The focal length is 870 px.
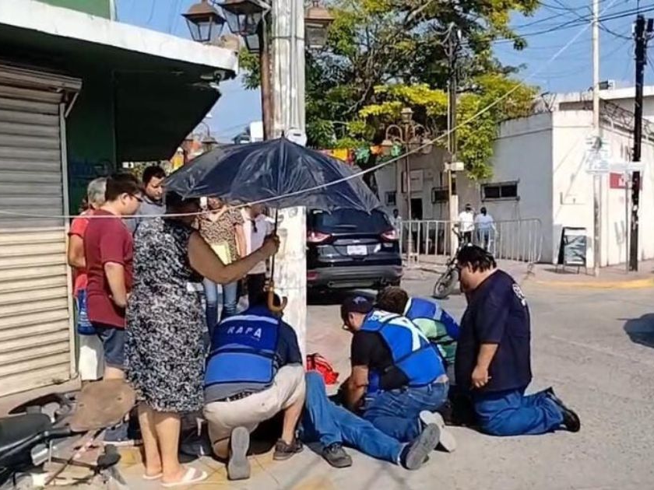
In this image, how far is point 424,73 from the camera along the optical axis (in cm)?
2859

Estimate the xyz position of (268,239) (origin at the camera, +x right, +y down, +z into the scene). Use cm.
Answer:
(-40, -4, 583)

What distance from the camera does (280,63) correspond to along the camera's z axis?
716cm

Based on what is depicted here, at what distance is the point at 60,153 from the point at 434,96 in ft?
65.1

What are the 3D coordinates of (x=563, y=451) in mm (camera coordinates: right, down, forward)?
(1653, 1446, 6043)

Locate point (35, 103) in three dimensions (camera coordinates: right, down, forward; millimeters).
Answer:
(-2731, -1331, 8129)

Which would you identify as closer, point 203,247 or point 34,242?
point 203,247

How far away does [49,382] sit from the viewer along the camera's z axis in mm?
8214

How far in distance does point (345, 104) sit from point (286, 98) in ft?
70.5

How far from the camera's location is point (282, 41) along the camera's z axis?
282 inches

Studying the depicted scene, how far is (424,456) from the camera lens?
5628mm

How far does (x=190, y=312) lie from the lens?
5.17 metres

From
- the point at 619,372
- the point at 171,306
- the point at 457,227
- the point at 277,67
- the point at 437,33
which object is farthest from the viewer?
the point at 437,33

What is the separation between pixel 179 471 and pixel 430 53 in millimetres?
24626

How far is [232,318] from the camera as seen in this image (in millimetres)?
5587

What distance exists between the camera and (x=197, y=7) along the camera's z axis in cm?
996

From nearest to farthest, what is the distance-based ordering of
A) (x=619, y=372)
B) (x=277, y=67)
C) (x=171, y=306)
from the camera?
(x=171, y=306) < (x=277, y=67) < (x=619, y=372)

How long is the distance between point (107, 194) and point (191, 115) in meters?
7.43

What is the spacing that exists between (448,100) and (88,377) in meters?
21.0

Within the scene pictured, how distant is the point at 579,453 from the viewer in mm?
5988

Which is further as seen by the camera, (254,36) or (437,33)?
(437,33)

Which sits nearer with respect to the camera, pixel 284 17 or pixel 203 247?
pixel 203 247

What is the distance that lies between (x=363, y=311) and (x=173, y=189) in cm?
166
